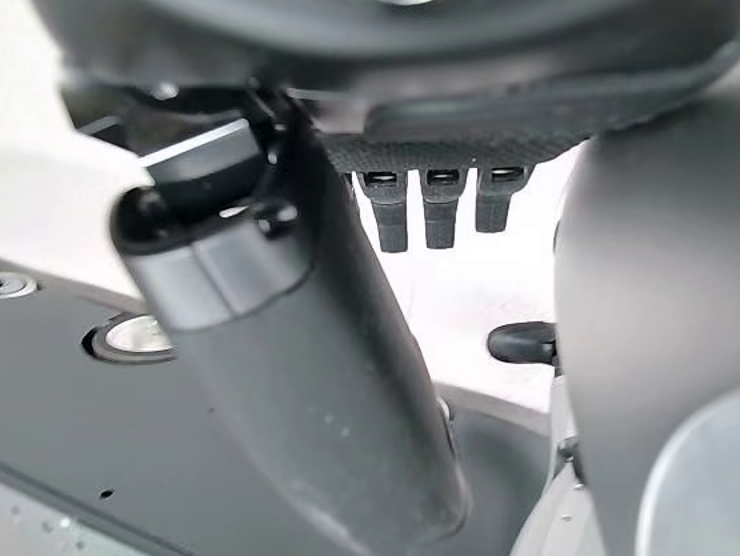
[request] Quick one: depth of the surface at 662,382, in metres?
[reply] 0.066 metres
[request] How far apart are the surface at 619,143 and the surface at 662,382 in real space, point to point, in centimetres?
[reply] 4.9 centimetres
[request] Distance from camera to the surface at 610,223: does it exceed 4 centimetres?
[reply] yes
